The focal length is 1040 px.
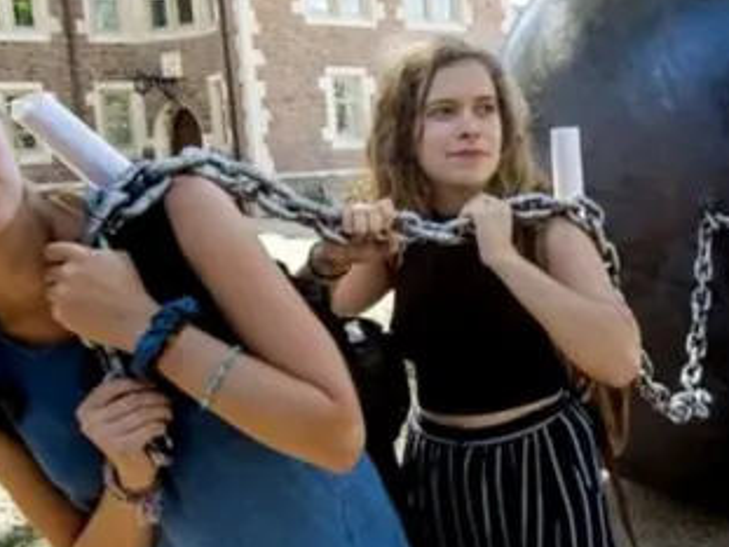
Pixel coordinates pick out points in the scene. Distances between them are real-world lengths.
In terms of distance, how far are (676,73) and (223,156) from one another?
2.00 meters

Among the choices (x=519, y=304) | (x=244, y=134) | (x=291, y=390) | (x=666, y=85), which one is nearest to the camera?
(x=291, y=390)

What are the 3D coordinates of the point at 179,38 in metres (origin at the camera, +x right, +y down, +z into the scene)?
(-4.56, -5.83, 26.37)

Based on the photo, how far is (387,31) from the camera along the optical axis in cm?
2644

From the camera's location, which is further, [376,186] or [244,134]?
[244,134]

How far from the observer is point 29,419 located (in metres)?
1.63

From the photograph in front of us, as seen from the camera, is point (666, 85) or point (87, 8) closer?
point (666, 85)

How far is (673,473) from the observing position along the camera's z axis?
3.60 metres

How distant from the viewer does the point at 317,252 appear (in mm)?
1923

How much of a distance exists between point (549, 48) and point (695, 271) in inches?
38.0

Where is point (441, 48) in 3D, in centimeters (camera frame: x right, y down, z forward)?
(17, -48, 222)

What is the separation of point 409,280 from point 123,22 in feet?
84.8

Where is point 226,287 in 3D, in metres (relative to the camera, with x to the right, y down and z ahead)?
(-0.18, 0.02, 1.40)

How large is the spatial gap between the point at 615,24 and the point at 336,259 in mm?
1806

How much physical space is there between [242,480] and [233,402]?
9.5 inches

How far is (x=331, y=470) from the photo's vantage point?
1538mm

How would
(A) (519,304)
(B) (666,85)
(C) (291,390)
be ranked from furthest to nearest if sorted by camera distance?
(B) (666,85)
(A) (519,304)
(C) (291,390)

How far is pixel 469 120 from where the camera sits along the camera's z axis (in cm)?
214

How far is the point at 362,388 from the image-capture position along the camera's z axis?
1887 mm

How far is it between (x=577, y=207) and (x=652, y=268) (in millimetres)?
1211

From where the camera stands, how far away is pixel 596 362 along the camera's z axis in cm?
193

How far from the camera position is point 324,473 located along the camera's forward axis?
1.61 m
